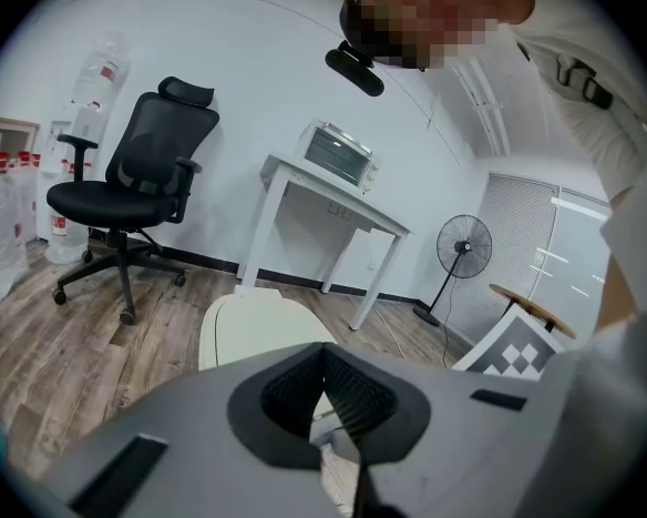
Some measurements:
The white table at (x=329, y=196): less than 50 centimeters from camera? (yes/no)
no

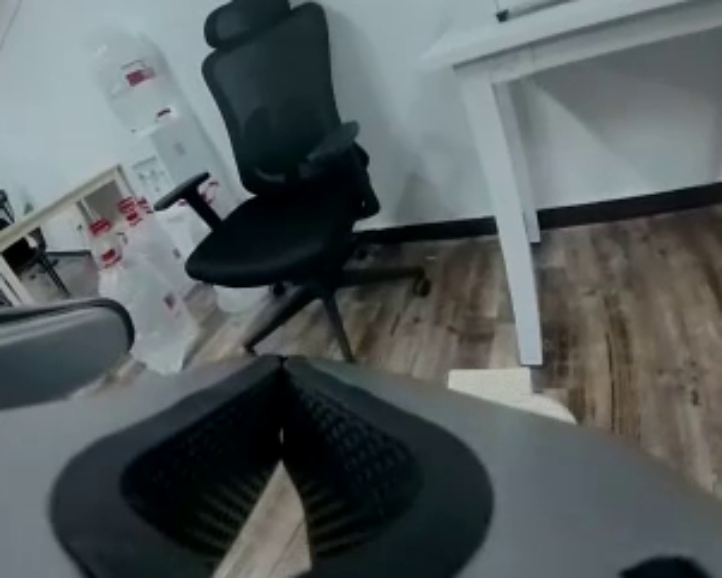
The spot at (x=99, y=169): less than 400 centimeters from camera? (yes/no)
yes

